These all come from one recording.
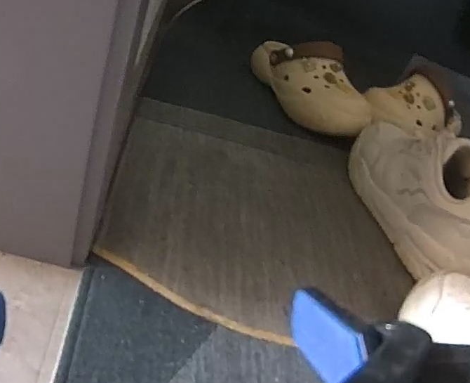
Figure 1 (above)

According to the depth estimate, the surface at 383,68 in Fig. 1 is 114.5 centimetres from the camera.
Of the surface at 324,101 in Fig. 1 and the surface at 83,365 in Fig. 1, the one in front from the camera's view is the surface at 83,365 in Fig. 1.
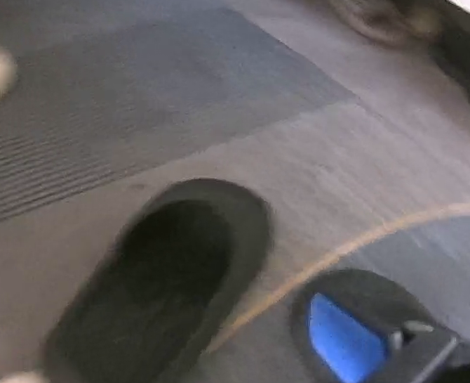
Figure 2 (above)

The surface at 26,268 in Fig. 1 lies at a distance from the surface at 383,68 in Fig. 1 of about 97.4 centimetres.
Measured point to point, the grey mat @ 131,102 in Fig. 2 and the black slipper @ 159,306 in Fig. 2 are 32.3 centimetres apart.
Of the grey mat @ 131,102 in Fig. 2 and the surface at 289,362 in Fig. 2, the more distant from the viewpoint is the grey mat @ 131,102 in Fig. 2.
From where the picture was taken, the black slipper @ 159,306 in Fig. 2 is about 41.0 centimetres away.
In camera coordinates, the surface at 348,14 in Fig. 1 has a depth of 123.6 centimetres.
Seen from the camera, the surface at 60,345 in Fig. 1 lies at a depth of 33.6 centimetres.
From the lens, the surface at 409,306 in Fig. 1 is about 43.2 centimetres away.
